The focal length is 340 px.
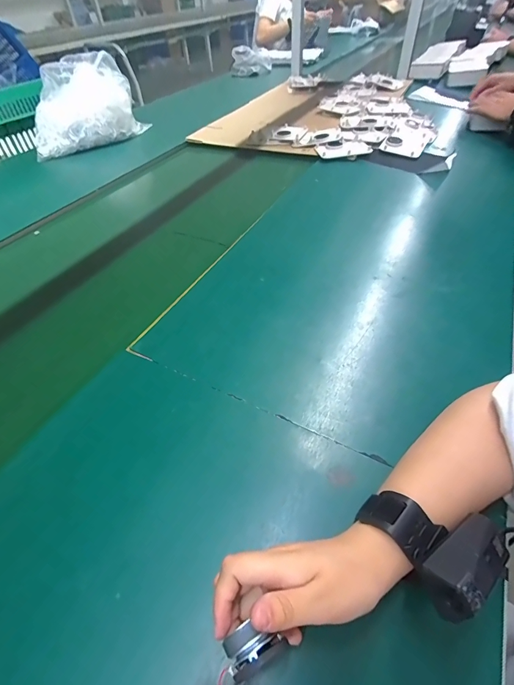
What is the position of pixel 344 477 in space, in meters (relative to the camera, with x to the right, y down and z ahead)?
(0.084, 0.130, 0.329)

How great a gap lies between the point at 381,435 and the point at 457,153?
78.6 cm

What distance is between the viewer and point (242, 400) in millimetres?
387

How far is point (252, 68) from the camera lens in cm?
152.4

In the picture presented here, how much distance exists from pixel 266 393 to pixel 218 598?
207 millimetres

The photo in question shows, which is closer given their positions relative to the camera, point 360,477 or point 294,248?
point 360,477

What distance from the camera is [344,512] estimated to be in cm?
31.0

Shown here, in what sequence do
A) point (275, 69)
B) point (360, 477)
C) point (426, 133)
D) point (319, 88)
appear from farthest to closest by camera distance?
point (275, 69), point (319, 88), point (426, 133), point (360, 477)

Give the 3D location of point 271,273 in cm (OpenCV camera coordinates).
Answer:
(2.3, -10.8, 53.7)

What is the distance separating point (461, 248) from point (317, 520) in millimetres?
495

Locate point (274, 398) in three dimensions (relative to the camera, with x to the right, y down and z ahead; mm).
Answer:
(20, 64, 389)

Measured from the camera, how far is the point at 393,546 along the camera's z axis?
24.4cm

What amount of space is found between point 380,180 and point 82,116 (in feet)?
2.691

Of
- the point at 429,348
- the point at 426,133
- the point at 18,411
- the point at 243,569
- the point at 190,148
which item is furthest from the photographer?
the point at 190,148

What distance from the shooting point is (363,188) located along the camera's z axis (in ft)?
2.407

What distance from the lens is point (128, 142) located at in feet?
3.301

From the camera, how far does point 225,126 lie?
3.368 ft

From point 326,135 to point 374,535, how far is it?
917 mm

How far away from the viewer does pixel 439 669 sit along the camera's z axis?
0.249m

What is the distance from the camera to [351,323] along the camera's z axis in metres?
0.466

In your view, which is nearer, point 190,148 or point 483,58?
point 190,148

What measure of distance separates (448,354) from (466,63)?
4.868 feet

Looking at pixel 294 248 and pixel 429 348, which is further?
pixel 294 248
